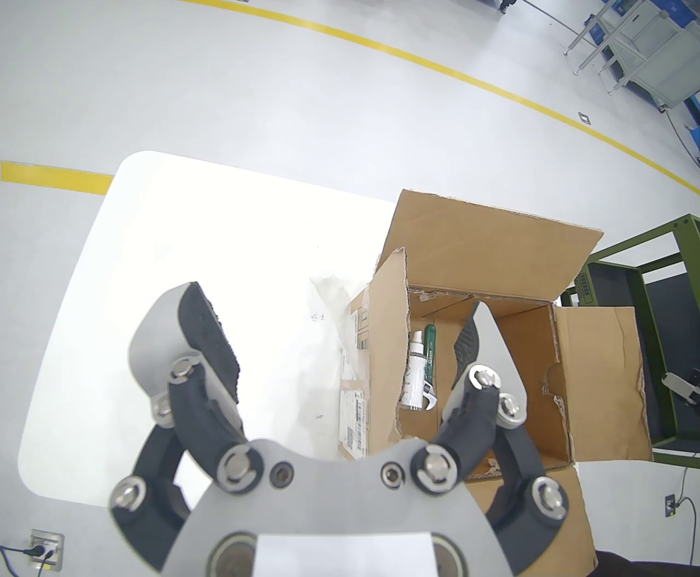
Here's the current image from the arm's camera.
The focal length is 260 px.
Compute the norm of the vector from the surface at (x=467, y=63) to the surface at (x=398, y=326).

The straight-line distance between the surface at (x=467, y=63) and the surface at (x=398, y=326) is 103.9 inches.

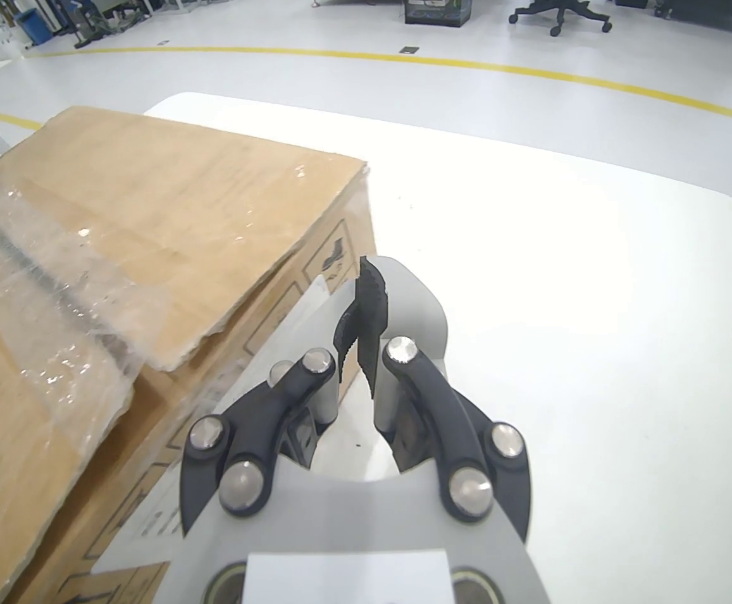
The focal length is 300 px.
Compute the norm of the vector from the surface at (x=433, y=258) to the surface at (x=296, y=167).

The straight-line distance between the surface at (x=433, y=258) and the surface at (x=296, y=167) is 7.5 inches.

